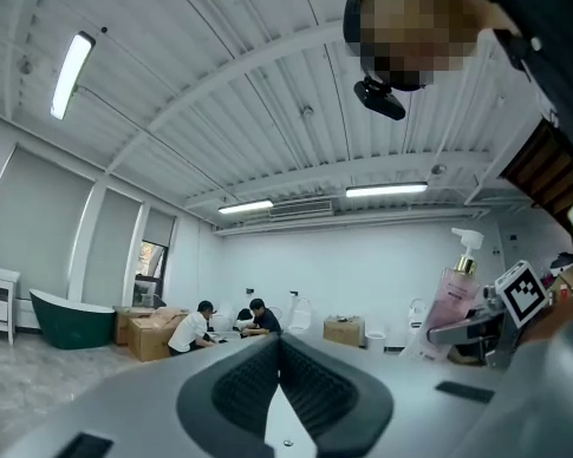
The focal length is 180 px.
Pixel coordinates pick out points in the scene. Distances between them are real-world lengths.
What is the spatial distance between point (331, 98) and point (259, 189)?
1.71 metres

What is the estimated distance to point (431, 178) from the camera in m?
2.50

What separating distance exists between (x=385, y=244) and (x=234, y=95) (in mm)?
3489

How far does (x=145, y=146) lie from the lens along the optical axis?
2.07m

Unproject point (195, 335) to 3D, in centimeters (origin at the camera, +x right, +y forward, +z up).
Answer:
(-114.8, 185.8, -134.9)

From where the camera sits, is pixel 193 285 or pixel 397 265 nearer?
pixel 397 265

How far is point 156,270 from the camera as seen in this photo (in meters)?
3.29

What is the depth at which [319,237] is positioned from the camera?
153.48 inches

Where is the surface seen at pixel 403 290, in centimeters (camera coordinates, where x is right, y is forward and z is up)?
(223.7, 295.5, -113.2)

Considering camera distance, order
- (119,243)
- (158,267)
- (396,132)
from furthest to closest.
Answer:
(158,267) > (119,243) > (396,132)

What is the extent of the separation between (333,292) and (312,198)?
1893mm

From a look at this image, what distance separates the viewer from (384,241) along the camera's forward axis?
3.38 metres

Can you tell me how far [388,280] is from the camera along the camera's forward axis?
3.12m

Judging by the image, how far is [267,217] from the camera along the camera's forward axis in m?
4.14

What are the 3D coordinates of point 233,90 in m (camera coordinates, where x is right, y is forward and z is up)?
(-0.499, 1.502, 1.387)

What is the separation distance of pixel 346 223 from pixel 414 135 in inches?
85.43

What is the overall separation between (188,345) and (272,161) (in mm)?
2756

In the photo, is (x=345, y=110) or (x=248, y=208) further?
(x=248, y=208)

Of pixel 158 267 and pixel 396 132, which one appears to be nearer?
pixel 396 132

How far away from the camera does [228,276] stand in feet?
14.53

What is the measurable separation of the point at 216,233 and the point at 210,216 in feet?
1.60

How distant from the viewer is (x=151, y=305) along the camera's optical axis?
9.868ft

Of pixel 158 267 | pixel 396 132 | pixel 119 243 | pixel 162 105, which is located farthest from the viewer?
pixel 158 267
